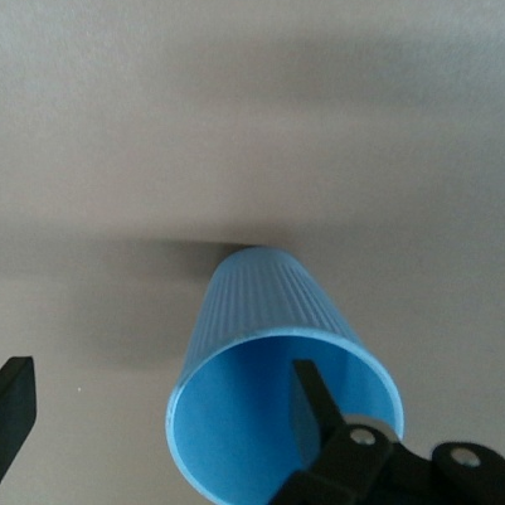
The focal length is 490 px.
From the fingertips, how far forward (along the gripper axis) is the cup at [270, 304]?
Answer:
6 millimeters ahead.
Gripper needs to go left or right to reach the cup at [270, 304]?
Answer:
My answer: right.
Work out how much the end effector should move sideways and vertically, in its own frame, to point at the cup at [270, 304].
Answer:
Move the gripper 37 millimeters to the right and 29 millimeters up.
